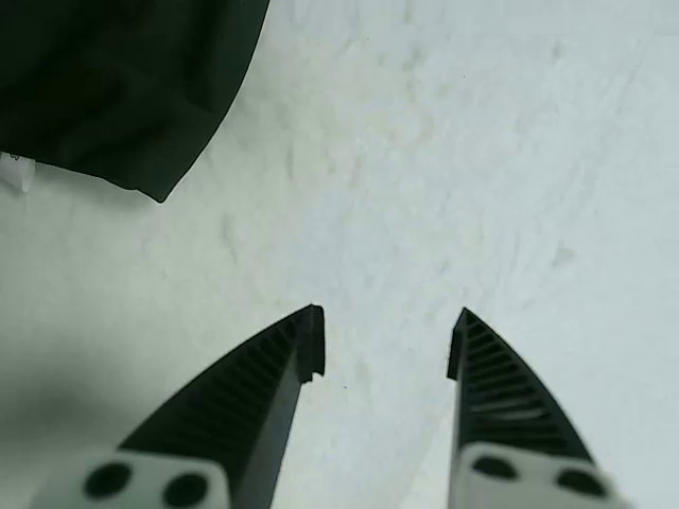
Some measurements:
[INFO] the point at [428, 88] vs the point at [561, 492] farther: The point at [428, 88]
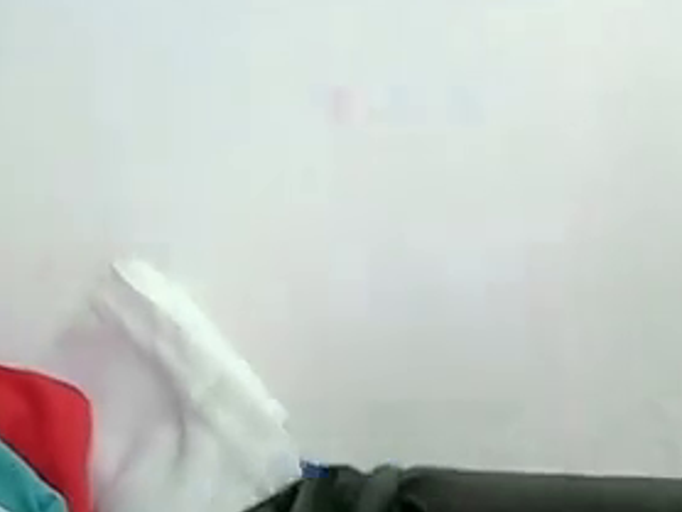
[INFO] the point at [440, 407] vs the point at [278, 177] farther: The point at [278, 177]
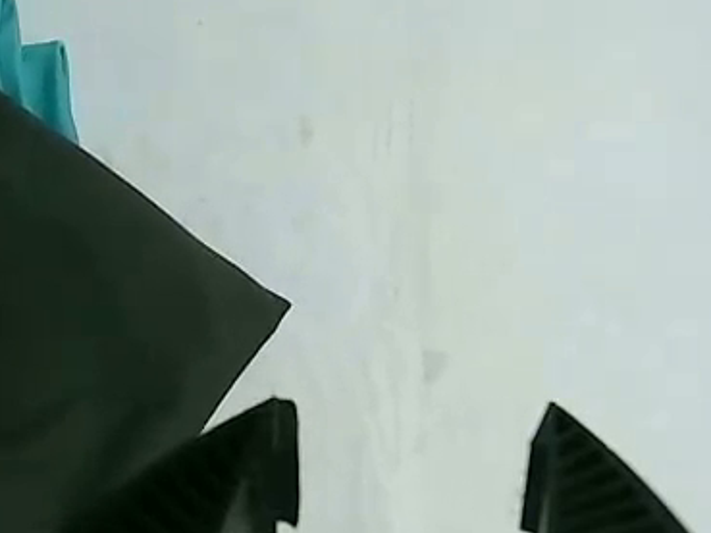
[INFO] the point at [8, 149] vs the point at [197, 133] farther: The point at [197, 133]
